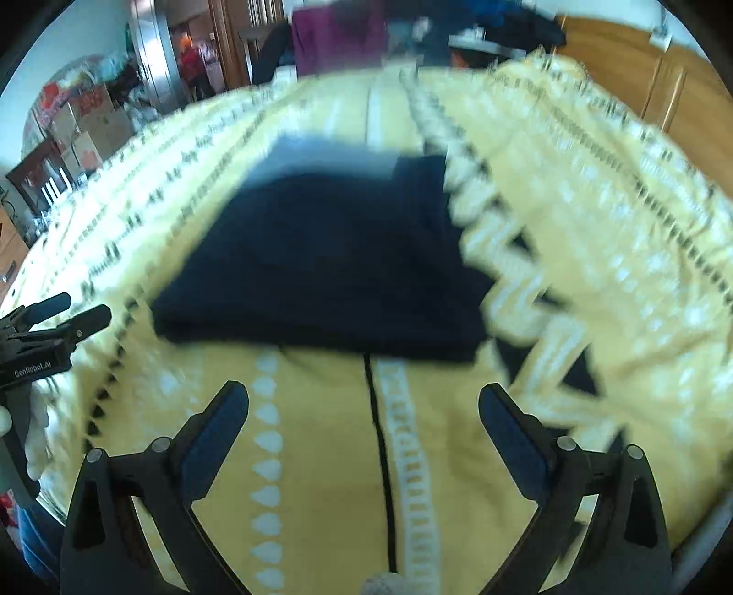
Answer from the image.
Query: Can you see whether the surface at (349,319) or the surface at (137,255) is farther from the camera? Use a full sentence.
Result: For the surface at (349,319) versus the surface at (137,255), the deeper object is the surface at (137,255).
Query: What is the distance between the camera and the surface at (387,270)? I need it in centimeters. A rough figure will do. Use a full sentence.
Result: Judging by eye, the surface at (387,270) is 19 cm from the camera.
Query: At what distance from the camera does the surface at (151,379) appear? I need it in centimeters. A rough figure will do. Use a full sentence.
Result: The distance between the lens and the surface at (151,379) is 16 cm.
